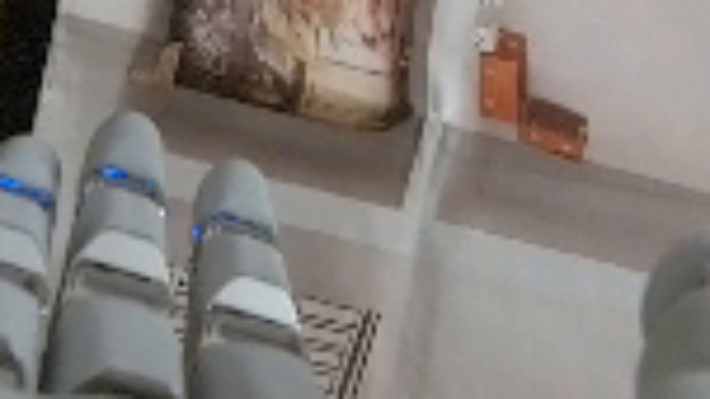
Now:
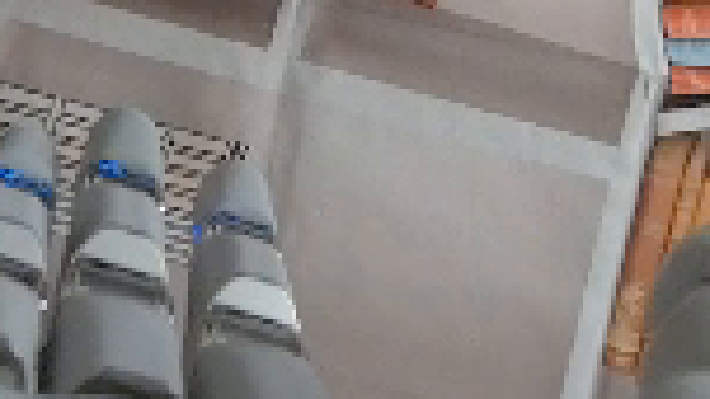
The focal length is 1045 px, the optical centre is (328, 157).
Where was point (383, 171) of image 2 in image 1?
[529, 340]
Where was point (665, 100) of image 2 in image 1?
out of view
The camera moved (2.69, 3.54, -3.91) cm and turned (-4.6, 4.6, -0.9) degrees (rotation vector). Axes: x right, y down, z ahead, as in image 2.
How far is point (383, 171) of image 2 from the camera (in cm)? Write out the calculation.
Match in image 1: (529, 340)
Lens distortion: small, but non-square pixels can throw off triangulation
Depth: about 56.4 cm
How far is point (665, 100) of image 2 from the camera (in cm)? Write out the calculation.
Match in image 1: out of view, so can't triangulate
Depth: about 59.0 cm
